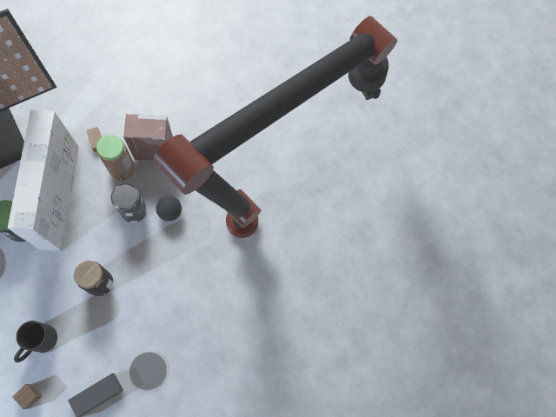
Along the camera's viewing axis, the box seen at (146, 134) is one hundred forty-one centimetres out.
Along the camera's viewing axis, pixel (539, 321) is one hundred forty-seven centimetres out.
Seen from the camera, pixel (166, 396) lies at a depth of one hundred thirty-seven centimetres.
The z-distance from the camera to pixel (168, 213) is one hundred forty-four centimetres.
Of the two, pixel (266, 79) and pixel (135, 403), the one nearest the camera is pixel (135, 403).
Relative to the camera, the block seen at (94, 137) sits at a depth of one hundred fifty-three centimetres.
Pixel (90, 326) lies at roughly one hundred forty-one centimetres from the camera.
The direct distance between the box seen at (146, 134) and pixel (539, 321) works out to one hundred eight centimetres.
